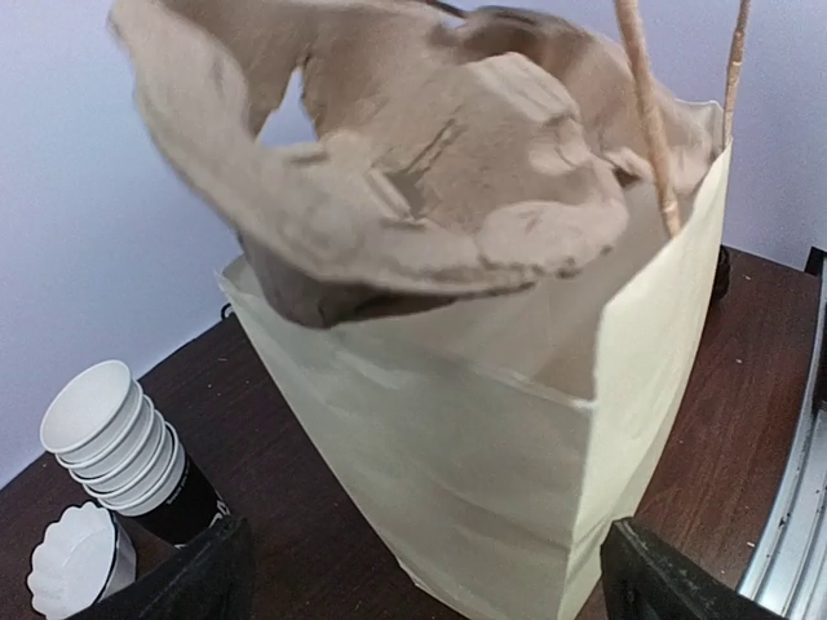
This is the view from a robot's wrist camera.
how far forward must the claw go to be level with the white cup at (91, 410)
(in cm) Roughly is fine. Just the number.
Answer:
13
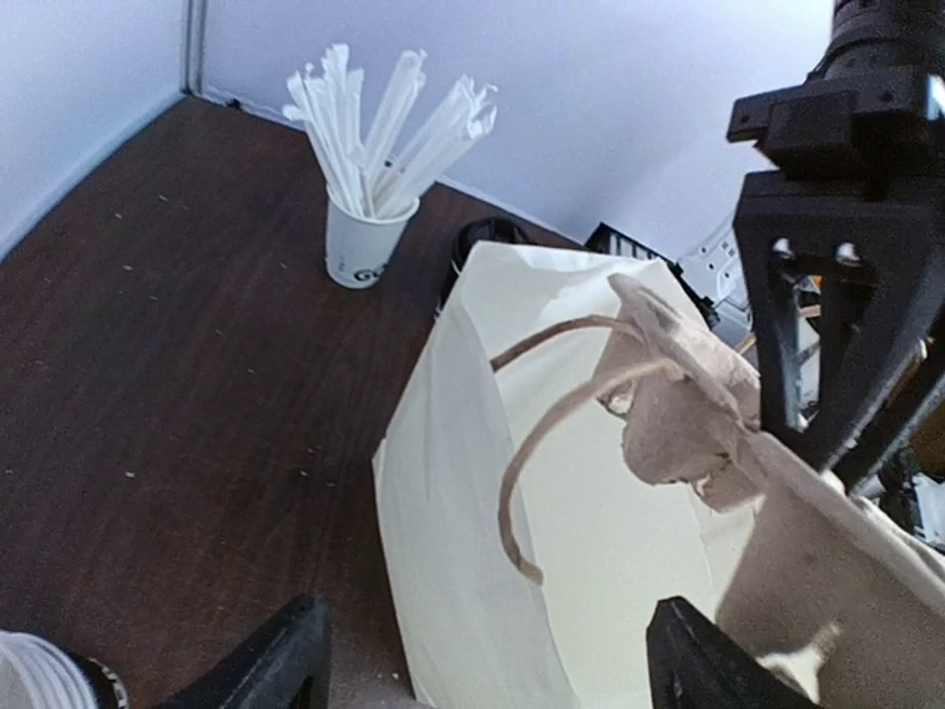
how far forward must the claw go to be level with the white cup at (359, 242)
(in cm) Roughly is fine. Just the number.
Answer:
39
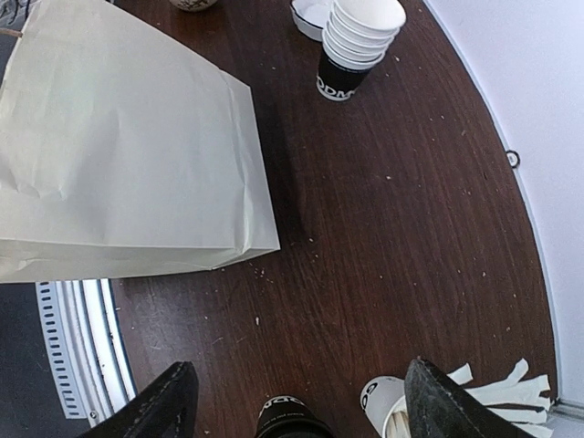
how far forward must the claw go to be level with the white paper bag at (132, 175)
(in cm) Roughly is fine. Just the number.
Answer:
9
